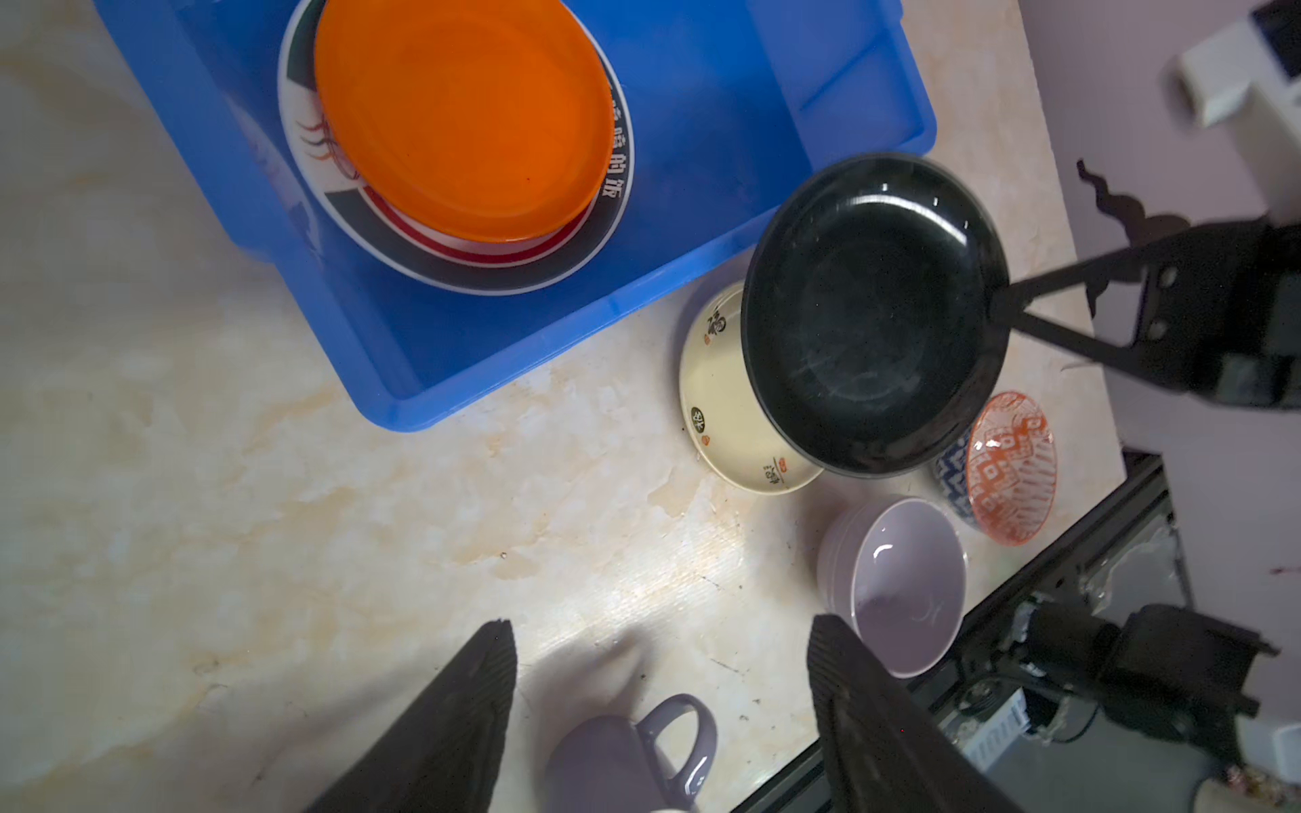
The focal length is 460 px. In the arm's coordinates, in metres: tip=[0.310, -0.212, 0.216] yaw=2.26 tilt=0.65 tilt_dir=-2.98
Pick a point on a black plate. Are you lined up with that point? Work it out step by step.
Black plate: at (874, 345)
Where the gripper would land, going straight down: (532, 507)
Gap right in the picture ~ 0.164 m
Gap up in the picture ~ 0.086 m
Picture right, in the arm's axes = (cos(yaw), sin(yaw)) = (cos(2.26), sin(2.26)) = (-0.636, 0.772)
Picture up, in the arm's axes = (-sin(yaw), cos(yaw)) = (-0.772, -0.636)
Move = gap right * picture right + gap up * picture up = 0.164 * (-0.636, 0.772) + 0.086 * (-0.772, -0.636) = (-0.171, 0.072) m
Target = tip + move = (0.310, -0.212) + (-0.171, 0.072) = (0.139, -0.140) m
Length of the move = sqrt((-0.171)**2 + 0.072**2) = 0.186 m
Lined up (within 0.02 m)? 0.186 >= 0.02, so no
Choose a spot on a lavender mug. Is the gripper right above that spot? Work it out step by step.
Lavender mug: at (603, 774)
Where the gripper would land, going straight down: (532, 507)
Gap right in the picture ~ 0.035 m
Gap up in the picture ~ -0.130 m
Picture right, in the arm's axes = (cos(yaw), sin(yaw)) = (cos(2.26), sin(2.26)) = (-0.636, 0.772)
Picture up, in the arm's axes = (-sin(yaw), cos(yaw)) = (-0.772, -0.636)
Move = gap right * picture right + gap up * picture up = 0.035 * (-0.636, 0.772) + (-0.130) * (-0.772, -0.636) = (0.078, 0.110) m
Target = tip + move = (0.310, -0.212) + (0.078, 0.110) = (0.388, -0.102) m
Length of the move = sqrt(0.078**2 + 0.110**2) = 0.135 m
Lined up (within 0.02 m)? 0.135 >= 0.02, so no
